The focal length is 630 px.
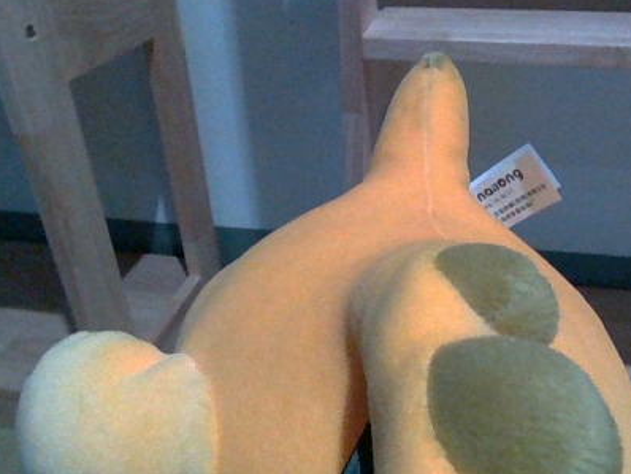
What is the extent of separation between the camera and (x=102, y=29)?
24.94 inches

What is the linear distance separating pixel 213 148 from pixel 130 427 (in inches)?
29.26

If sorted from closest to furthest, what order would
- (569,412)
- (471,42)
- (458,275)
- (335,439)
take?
(569,412)
(458,275)
(335,439)
(471,42)

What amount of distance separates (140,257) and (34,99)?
379 millimetres

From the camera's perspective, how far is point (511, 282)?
7.7 cm

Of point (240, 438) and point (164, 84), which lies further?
point (164, 84)

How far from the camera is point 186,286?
85.8 cm

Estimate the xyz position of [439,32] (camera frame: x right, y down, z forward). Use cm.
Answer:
(10.0, -16.3, 50.0)

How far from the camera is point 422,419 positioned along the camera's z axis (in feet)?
0.212

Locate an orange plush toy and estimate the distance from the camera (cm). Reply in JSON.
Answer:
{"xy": [298, 359], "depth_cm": 12.1}

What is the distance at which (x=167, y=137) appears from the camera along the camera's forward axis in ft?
2.587

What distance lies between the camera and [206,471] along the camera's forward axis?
0.122 m

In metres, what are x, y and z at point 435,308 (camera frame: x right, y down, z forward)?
(0.014, 0.009, 0.075)

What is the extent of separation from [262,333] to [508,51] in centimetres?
41.4

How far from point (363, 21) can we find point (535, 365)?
18.67 inches

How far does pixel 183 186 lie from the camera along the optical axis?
821mm

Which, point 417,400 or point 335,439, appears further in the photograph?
point 335,439

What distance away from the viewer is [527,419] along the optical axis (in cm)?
5.8
